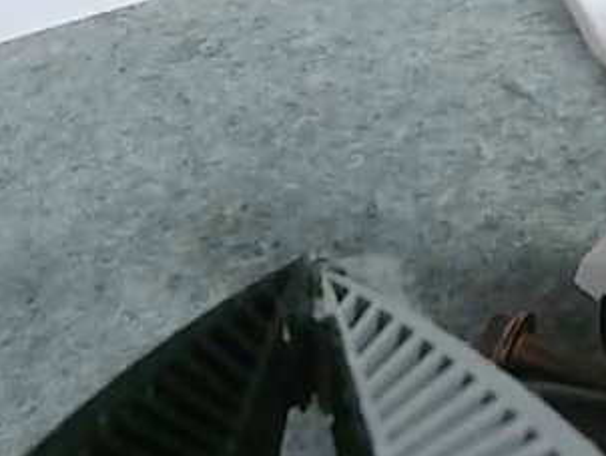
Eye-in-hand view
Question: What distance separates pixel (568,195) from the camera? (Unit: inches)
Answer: 11.2

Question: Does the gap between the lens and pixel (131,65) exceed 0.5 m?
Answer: no

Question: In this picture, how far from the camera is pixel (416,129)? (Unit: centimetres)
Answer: 32.7

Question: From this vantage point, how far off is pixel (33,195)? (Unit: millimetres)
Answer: 350

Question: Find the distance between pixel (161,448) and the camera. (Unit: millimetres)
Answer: 97

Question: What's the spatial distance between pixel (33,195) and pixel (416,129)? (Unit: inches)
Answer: 5.8

